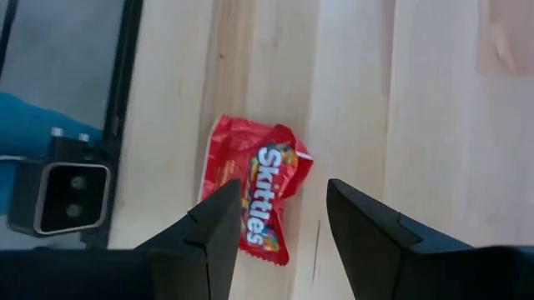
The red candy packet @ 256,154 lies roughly 60 millimetres from the fingertips.
